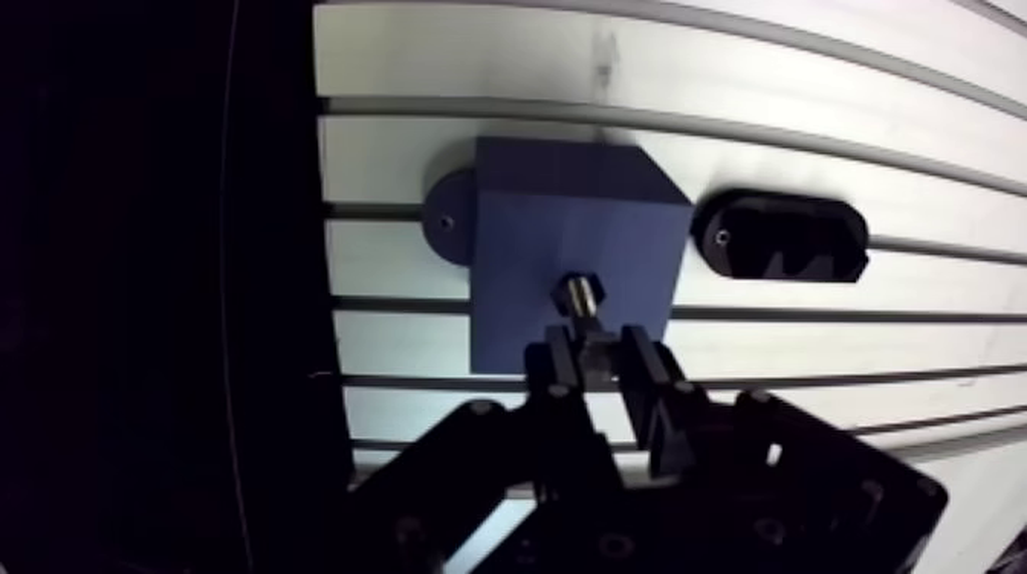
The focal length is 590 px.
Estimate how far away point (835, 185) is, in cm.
26.4
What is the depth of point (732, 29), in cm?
23.1
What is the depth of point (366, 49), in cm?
22.7
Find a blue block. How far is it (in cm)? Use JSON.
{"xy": [583, 206], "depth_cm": 19.2}
